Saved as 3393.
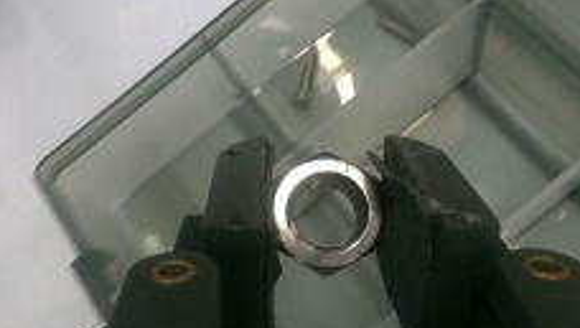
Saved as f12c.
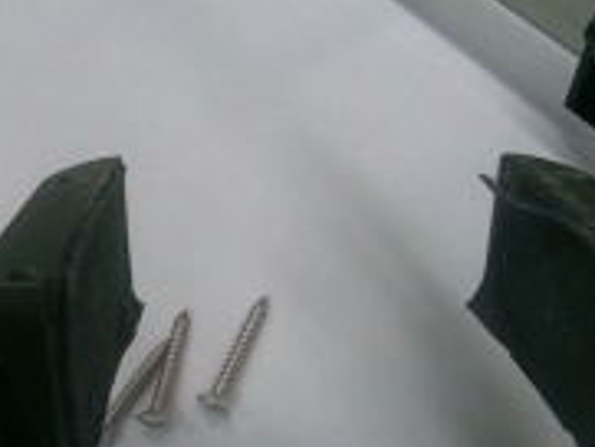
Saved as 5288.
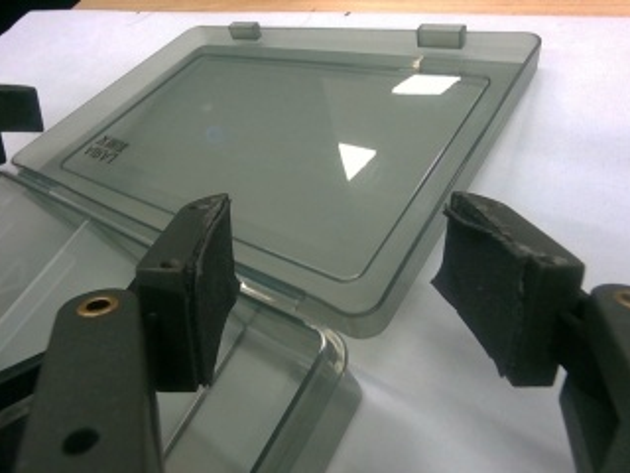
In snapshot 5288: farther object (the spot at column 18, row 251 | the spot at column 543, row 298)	the spot at column 18, row 251
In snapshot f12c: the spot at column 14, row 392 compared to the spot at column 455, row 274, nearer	the spot at column 14, row 392
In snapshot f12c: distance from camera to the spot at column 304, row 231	147mm
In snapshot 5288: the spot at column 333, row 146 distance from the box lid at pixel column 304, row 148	14mm
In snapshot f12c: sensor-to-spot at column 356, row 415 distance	129mm
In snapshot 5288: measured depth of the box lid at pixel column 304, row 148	187mm
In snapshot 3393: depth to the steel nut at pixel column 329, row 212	180mm
